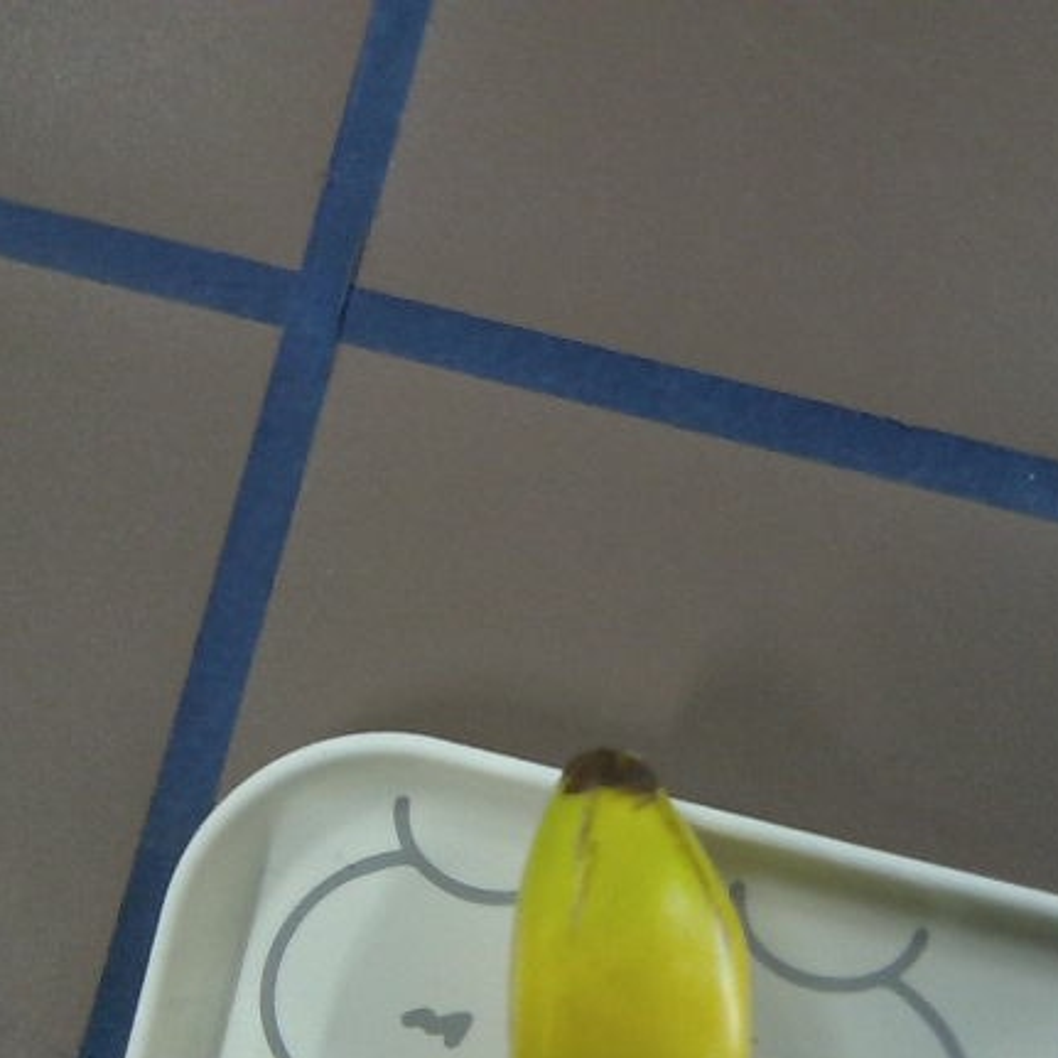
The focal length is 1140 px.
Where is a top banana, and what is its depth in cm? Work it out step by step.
Pixel: (632, 963)
Edge pixels: (514, 963), (747, 963)
Size in the image = 747 - 514 = 233 px
Physical size ~ 3.0 cm
Depth = focal length * physical size / size in the image = 1140 * 3.0 / 233 = 14.7 cm
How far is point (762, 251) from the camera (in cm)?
18.6
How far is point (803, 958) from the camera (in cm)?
17.8
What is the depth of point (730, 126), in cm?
18.7
